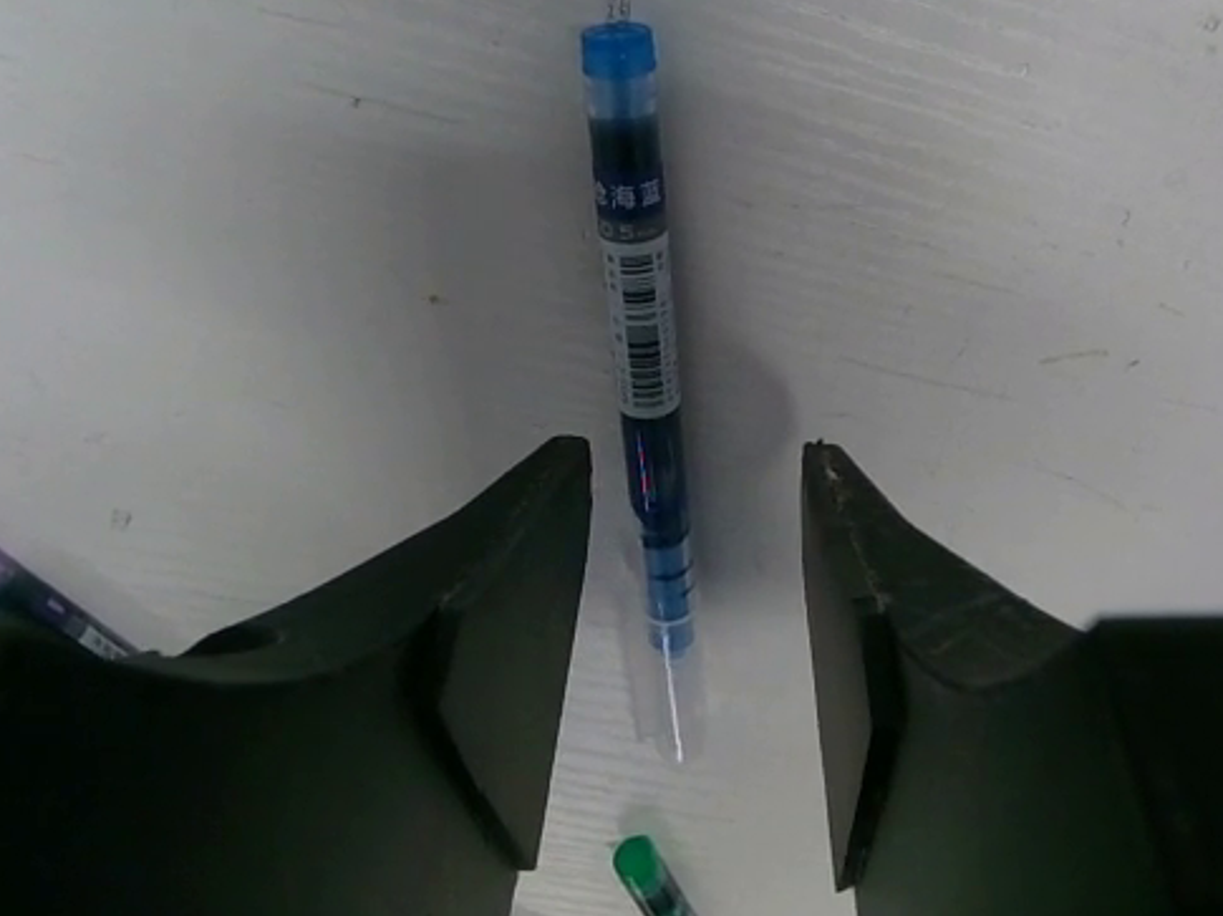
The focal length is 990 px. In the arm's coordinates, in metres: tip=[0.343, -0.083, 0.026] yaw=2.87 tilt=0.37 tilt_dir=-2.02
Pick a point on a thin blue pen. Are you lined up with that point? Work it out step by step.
Thin blue pen: pixel (639, 316)
Spot straight below the gripper: (690, 420)
Offset right in the image ≈ -0.007 m
Offset up in the image ≈ 0.020 m
Image right, in the arm's axes = (cos(yaw), sin(yaw)) = (cos(2.87), sin(2.87)) = (-0.963, 0.268)
Image up, in the arm's axes = (-sin(yaw), cos(yaw)) = (-0.268, -0.963)
Move = offset right × image right + offset up × image up = -0.007 × (-0.963, 0.268) + 0.020 × (-0.268, -0.963) = (0.001, -0.021) m
Target = tip + move = (0.343, -0.083) + (0.001, -0.021) = (0.344, -0.104) m
Length of the move = √(0.001² + (-0.021)²) = 0.021 m
Lined up (within 0.02 m)? 0.021 ≥ 0.02, so no
